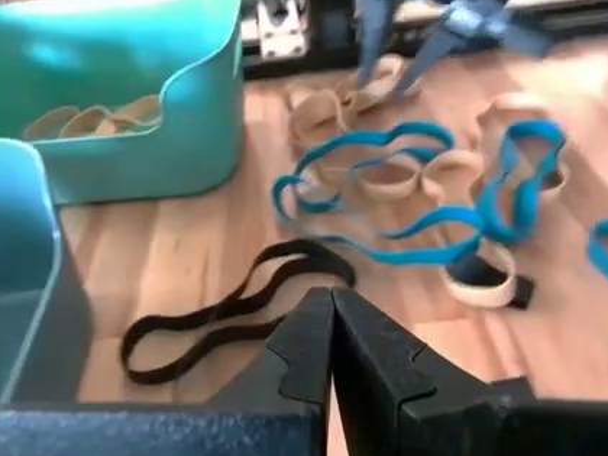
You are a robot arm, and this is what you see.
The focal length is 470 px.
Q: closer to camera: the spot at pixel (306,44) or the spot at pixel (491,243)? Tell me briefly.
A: The spot at pixel (491,243) sits closer.
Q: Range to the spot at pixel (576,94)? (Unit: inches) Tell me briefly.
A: Its depth is about 18.0 inches.
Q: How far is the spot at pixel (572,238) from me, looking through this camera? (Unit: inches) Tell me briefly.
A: Estimated at 12.9 inches.
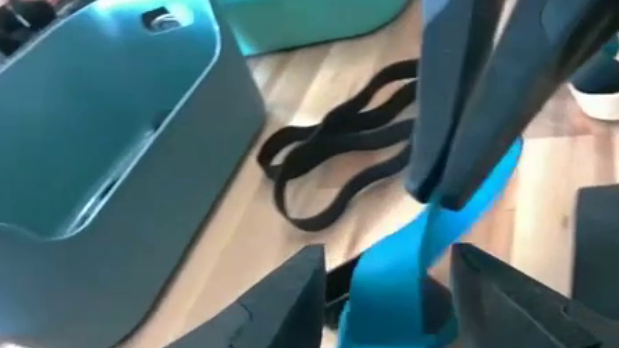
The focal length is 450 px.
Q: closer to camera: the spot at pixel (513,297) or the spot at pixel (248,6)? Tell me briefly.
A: The spot at pixel (513,297) sits closer.
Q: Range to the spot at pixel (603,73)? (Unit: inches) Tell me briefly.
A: Its depth is about 8.6 inches.
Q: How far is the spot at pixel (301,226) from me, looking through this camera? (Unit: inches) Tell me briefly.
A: Estimated at 10.4 inches.
